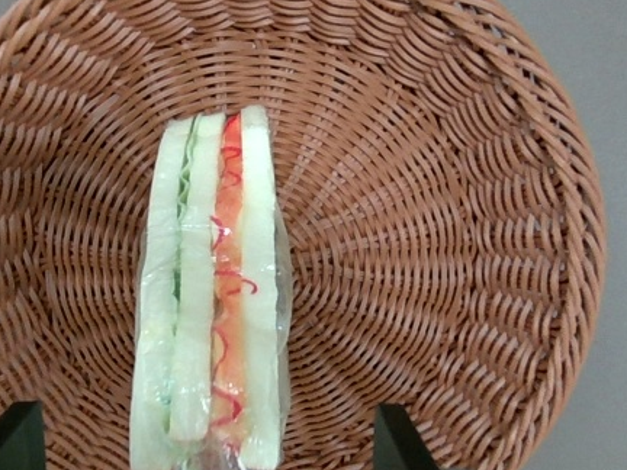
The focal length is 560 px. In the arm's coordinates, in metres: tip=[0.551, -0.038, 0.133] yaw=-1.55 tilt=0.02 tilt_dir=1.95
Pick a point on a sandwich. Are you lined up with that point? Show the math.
Sandwich: pixel (211, 312)
Going straight down, the gripper lands at: (217, 389)
Offset right in the picture ≈ -0.004 m
Offset up in the picture ≈ 0.019 m
Picture right, in the arm's axes = (cos(yaw), sin(yaw)) = (cos(-1.55), sin(-1.55)) = (0.021, -1.000)
Picture up, in the arm's axes = (-sin(yaw), cos(yaw)) = (1.000, 0.021)
Move = offset right * picture right + offset up * picture up = -0.004 * (0.021, -1.000) + 0.019 * (1.000, 0.021) = (0.019, 0.004) m
New position = tip + move = (0.551, -0.038) + (0.019, 0.004) = (0.570, -0.034) m
Length of the move = sqrt(0.019^2 + 0.004^2) = 0.019 m
Lined up (within 0.02 m)? 0.019 < 0.02, so yes
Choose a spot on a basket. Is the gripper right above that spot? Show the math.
Basket: pixel (440, 240)
Going straight down, the gripper lands at: (217, 389)
Offset right in the picture ≈ 0.100 m
Offset up in the picture ≈ 0.028 m
Picture right, in the arm's axes = (cos(yaw), sin(yaw)) = (cos(-1.55), sin(-1.55)) = (0.021, -1.000)
Picture up, in the arm's axes = (-sin(yaw), cos(yaw)) = (1.000, 0.021)
Move = offset right * picture right + offset up * picture up = 0.100 * (0.021, -1.000) + 0.028 * (1.000, 0.021) = (0.030, -0.099) m
New position = tip + move = (0.551, -0.038) + (0.030, -0.099) = (0.581, -0.137) m
Length of the move = sqrt(0.030^2 + (-0.099)^2) = 0.103 m
Lined up (within 0.02 m)? 0.103 >= 0.02, so no
